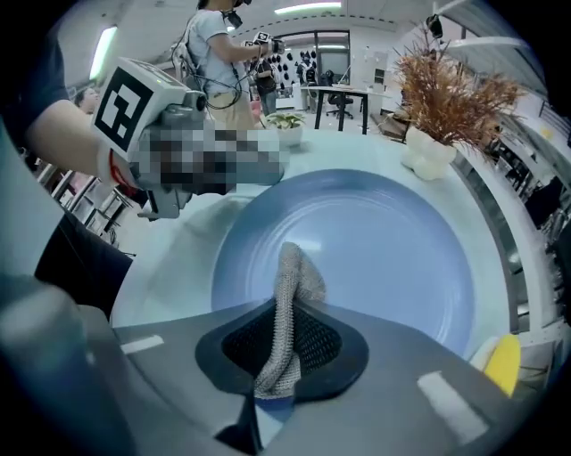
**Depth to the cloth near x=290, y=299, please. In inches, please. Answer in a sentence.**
The cloth near x=290, y=299 has a depth from the camera of 3.9 inches.

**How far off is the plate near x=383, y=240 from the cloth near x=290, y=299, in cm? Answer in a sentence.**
distance from the cloth near x=290, y=299 to the plate near x=383, y=240 is roughly 11.5 centimeters

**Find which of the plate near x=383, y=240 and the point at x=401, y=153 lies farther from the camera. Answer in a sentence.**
Between the plate near x=383, y=240 and the point at x=401, y=153, the object deeper in the scene is the point at x=401, y=153.

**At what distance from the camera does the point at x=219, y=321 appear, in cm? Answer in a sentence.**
The distance from the camera to the point at x=219, y=321 is 6.0 centimeters.

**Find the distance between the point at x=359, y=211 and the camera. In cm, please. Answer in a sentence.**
Measured from the camera, the point at x=359, y=211 is 15.0 centimeters away.

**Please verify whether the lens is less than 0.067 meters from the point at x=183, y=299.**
nope

